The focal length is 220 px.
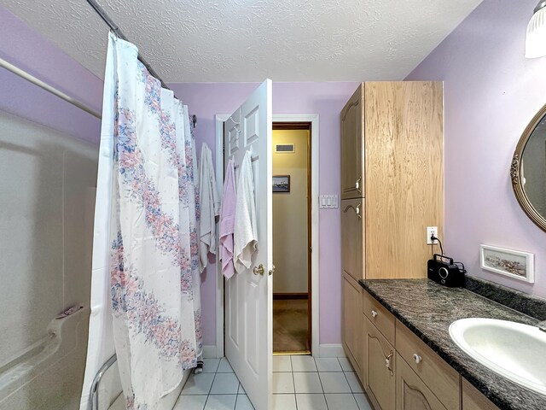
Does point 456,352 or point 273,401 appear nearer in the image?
point 456,352

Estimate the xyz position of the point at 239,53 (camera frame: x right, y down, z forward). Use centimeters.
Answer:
(-24, -107, 154)

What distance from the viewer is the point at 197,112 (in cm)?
191

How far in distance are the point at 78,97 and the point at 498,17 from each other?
2.41 metres

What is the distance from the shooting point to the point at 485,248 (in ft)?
3.74

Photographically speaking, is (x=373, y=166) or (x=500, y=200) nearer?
(x=500, y=200)

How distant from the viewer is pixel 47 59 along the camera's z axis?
1.27 m

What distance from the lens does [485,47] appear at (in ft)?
3.75

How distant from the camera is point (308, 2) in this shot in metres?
1.14

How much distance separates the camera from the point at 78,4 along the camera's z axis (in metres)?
1.13

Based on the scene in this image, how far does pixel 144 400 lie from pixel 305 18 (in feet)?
6.96

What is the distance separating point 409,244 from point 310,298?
3.15 ft

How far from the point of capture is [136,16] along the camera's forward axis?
1229 mm

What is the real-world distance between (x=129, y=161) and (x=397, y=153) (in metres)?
1.52

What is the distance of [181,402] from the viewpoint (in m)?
1.44

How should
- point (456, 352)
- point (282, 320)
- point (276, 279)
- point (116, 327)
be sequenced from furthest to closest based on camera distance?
1. point (276, 279)
2. point (282, 320)
3. point (116, 327)
4. point (456, 352)

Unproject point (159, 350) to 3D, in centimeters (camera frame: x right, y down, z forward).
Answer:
(-58, 74, 110)

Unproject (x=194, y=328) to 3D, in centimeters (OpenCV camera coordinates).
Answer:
(-54, 85, 149)

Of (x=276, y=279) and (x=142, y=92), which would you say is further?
(x=276, y=279)

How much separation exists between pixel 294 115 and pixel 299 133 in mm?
1272

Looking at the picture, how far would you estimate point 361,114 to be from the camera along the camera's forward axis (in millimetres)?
1439

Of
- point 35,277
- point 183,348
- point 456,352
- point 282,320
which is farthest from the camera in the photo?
point 282,320

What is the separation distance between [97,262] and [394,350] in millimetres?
1377
